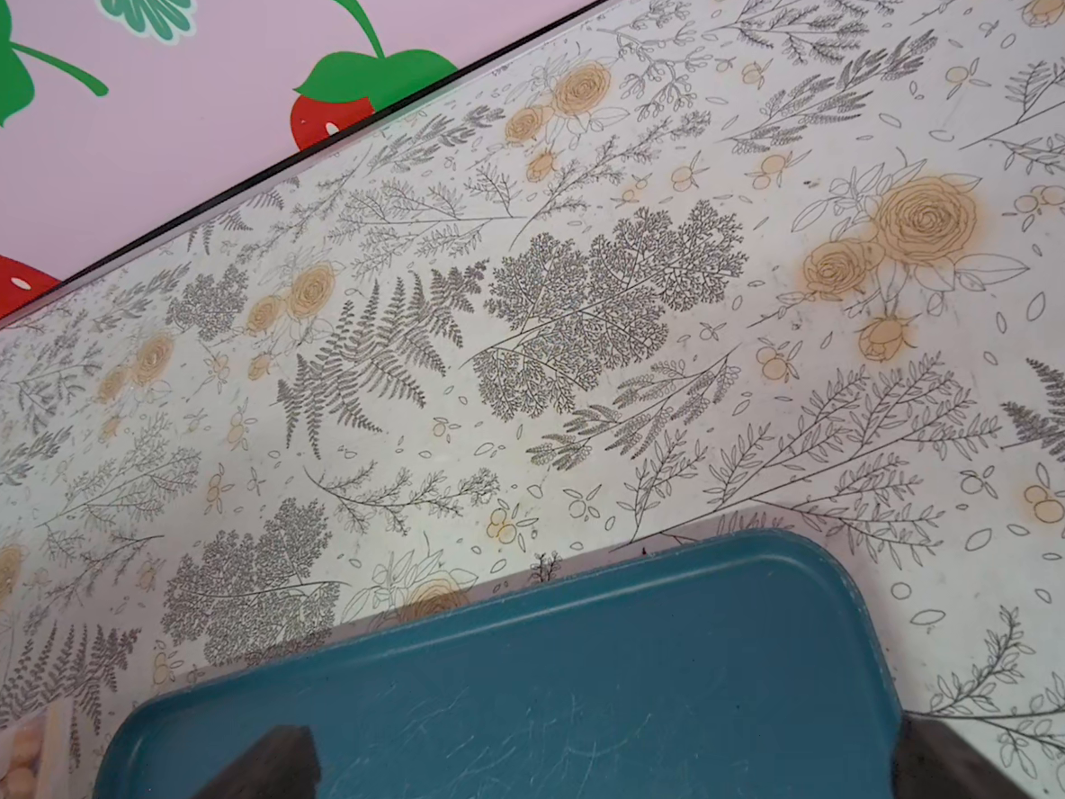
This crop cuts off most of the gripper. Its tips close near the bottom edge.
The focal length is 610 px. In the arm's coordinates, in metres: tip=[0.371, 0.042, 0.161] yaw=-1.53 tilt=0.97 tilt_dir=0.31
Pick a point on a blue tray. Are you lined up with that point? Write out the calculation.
Blue tray: pixel (604, 753)
Spot straight below the gripper: (747, 750)
Error right in the picture ≈ -0.054 m
Error up in the picture ≈ -0.002 m
Picture right, in the arm's axes = (cos(yaw), sin(yaw)) = (cos(-1.53), sin(-1.53)) = (0.041, -0.999)
Picture up, in the arm's axes = (-sin(yaw), cos(yaw)) = (0.999, 0.041)
Move = error right × picture right + error up × picture up = -0.054 × (0.041, -0.999) + (-0.002) × (0.999, 0.041) = (-0.004, 0.054) m
Goal = tip + move = (0.371, 0.042) + (-0.004, 0.054) = (0.367, 0.096) m
Distance to move = √((-0.004)² + 0.054²) = 0.054 m
Lined up (within 0.02 m)? 0.054 ≥ 0.02, so no
